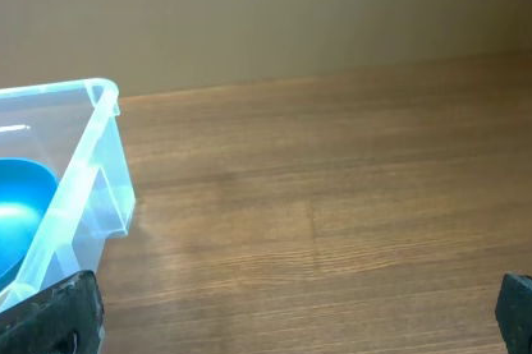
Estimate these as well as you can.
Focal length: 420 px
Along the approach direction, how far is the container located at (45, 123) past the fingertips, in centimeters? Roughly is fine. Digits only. 31
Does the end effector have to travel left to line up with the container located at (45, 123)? yes
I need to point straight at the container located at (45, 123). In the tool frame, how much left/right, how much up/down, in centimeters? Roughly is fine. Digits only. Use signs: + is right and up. [-27, -9]
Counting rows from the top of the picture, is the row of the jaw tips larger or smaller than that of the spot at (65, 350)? smaller
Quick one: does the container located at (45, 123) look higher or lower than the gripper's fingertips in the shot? higher
